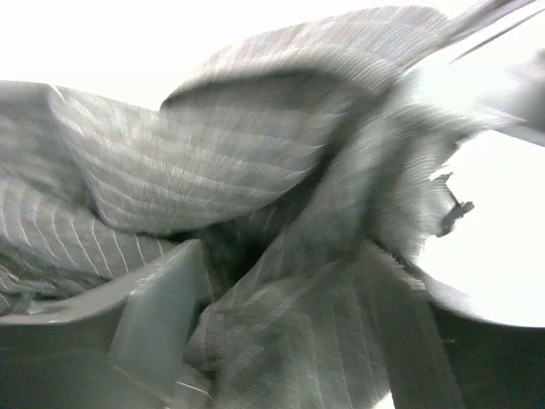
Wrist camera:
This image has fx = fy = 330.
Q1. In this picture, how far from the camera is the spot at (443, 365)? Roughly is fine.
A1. 73 mm

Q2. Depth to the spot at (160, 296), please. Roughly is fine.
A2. 101 mm

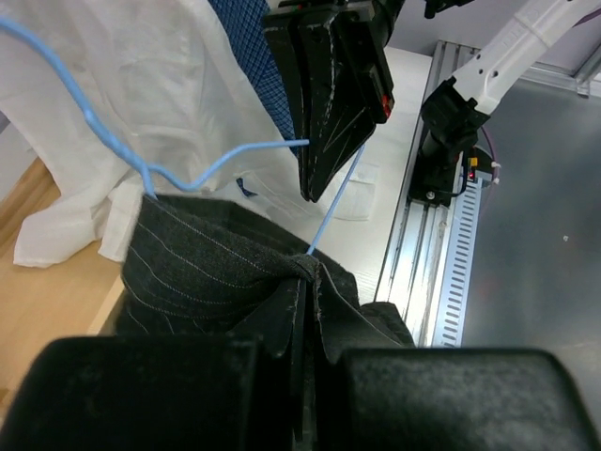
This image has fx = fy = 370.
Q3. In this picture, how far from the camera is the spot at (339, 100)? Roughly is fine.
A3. 255 mm

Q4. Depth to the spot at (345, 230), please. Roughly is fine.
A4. 581 mm

